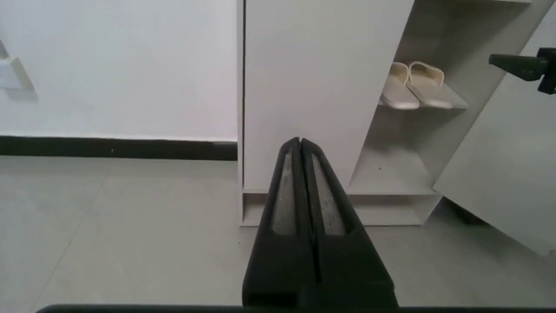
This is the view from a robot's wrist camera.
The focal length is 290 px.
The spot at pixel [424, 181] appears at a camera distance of 64 centimetres.
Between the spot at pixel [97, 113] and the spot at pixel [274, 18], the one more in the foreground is the spot at pixel [274, 18].
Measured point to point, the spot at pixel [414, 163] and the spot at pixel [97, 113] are 79 centimetres apart.
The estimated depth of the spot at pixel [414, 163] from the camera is 68 centimetres.
